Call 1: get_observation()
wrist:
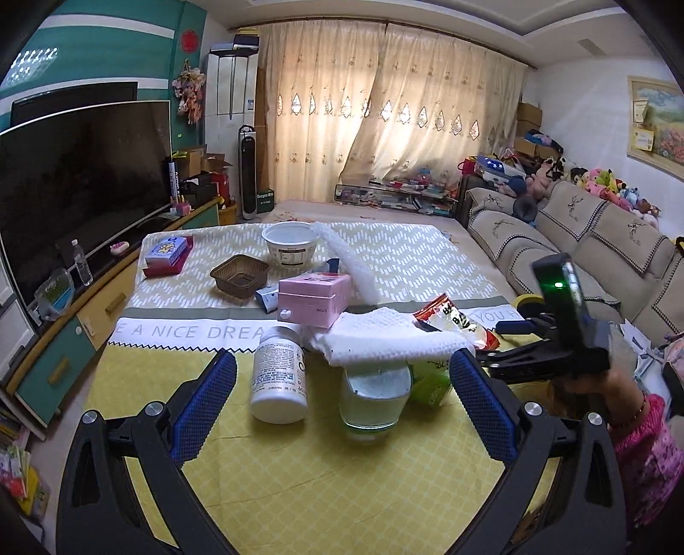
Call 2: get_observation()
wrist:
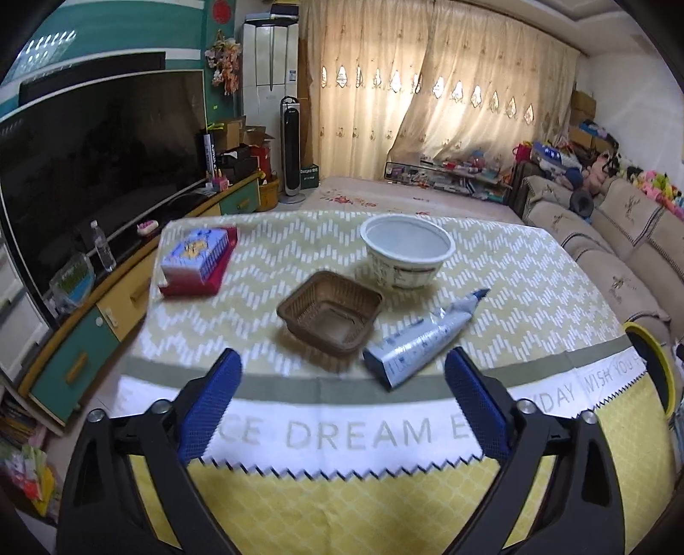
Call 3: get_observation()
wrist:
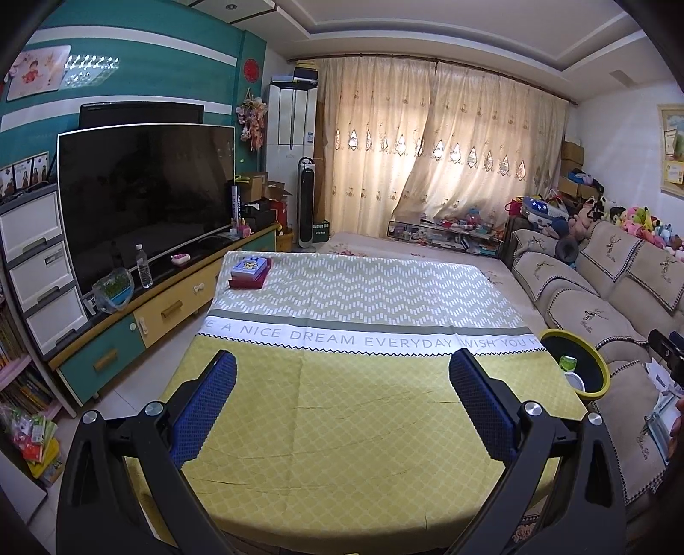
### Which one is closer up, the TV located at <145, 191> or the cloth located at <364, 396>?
the cloth

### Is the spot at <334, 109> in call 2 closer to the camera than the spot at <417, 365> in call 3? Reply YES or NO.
NO

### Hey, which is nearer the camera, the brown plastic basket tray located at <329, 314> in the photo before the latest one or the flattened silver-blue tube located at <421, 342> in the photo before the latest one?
the flattened silver-blue tube

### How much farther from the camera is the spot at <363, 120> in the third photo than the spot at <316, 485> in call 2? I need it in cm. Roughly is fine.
245 centimeters

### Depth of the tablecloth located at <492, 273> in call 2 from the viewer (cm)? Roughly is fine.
29 centimeters

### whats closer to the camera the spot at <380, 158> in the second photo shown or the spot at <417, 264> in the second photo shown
the spot at <417, 264> in the second photo shown

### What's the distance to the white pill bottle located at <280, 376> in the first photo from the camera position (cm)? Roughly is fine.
19 centimeters

